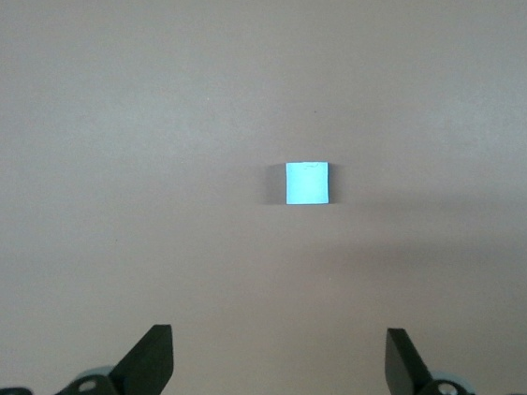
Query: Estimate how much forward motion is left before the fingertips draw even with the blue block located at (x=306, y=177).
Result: Counting only the direction the gripper points, the blue block located at (x=306, y=177) is ahead of the jaw tips by 0.371 meters.
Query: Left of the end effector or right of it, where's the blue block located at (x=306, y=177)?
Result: The blue block located at (x=306, y=177) is positioned to the gripper's right.
